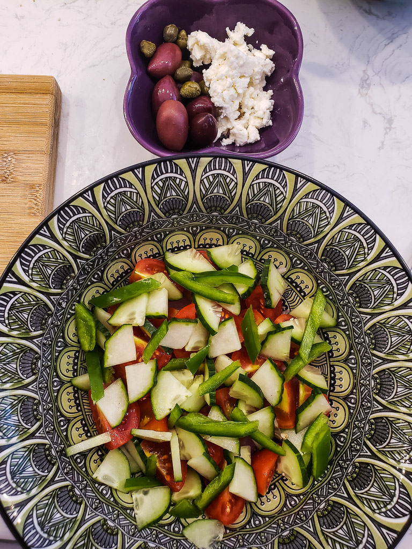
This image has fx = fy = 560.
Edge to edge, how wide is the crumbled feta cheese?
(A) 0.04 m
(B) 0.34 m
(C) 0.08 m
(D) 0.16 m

(A) 0.04 m

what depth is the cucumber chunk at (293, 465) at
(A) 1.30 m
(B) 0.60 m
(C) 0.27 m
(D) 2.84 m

(C) 0.27 m

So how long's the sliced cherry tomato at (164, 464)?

0.03 m

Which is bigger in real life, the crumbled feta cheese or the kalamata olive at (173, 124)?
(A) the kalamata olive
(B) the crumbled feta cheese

(B) the crumbled feta cheese

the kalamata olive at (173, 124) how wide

0.02 m

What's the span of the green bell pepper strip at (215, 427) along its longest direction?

0.04 m

